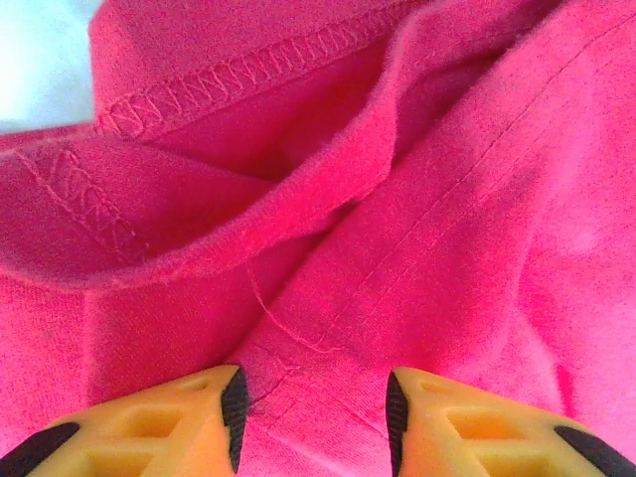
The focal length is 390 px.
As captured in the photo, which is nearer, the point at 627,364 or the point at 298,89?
the point at 298,89

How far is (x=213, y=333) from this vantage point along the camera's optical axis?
0.262 feet

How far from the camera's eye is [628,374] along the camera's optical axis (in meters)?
0.111

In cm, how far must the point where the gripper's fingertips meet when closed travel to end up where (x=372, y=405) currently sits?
1.5

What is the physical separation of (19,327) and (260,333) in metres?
0.047

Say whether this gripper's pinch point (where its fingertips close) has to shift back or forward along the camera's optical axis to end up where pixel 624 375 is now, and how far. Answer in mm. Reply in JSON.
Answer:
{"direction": "forward", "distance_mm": 18}

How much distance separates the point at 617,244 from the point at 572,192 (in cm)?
1.9

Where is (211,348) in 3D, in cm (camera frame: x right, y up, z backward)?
(-2.1, -2.2, -8.1)

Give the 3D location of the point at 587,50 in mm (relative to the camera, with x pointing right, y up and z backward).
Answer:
(69, 48, -96)

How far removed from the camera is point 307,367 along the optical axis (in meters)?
0.087

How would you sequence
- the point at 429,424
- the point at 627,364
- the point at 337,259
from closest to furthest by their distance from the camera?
the point at 429,424
the point at 337,259
the point at 627,364

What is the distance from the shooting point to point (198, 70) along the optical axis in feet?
0.230

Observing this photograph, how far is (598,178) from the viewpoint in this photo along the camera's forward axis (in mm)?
103

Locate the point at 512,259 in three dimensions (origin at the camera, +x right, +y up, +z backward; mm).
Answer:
(48, -4, -94)

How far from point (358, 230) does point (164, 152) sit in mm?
43

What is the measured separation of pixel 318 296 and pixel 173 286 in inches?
1.22

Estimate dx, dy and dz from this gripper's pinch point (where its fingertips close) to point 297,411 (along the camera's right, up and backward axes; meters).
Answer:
(-0.004, -0.004, 0.006)

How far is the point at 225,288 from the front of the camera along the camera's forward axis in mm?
79

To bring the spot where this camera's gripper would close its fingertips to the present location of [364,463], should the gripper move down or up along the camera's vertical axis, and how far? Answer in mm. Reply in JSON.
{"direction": "down", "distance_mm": 22}

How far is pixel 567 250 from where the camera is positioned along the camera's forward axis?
0.341 ft

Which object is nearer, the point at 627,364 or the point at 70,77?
the point at 70,77

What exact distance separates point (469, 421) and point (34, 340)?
0.084 metres

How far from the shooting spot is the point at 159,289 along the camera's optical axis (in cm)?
7.0

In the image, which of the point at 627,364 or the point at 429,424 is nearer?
the point at 429,424

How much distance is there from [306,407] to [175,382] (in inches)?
1.16

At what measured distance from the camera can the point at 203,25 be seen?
70 millimetres

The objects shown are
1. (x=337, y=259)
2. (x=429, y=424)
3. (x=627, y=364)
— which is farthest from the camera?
(x=627, y=364)
